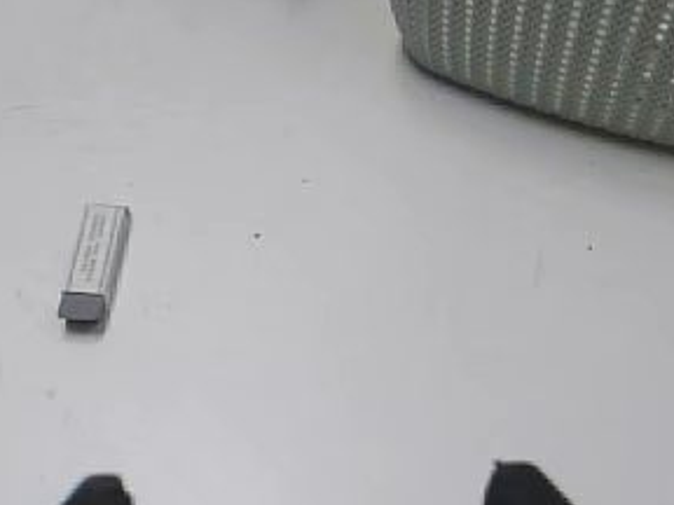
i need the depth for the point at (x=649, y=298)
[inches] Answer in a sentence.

The point at (x=649, y=298) appears at a camera distance of 16.9 in.

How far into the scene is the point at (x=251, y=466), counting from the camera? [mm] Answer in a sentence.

The point at (x=251, y=466) has a depth from the camera of 377 mm.

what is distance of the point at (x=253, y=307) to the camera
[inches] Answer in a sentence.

From where the picture was taken, the point at (x=253, y=307) is about 16.6 in away.

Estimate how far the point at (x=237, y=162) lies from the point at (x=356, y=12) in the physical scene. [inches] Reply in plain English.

Straight-line distance, the point at (x=356, y=12) to the point at (x=237, y=162): 4.4 in.

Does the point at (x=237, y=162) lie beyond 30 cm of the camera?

yep

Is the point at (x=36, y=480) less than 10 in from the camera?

nope

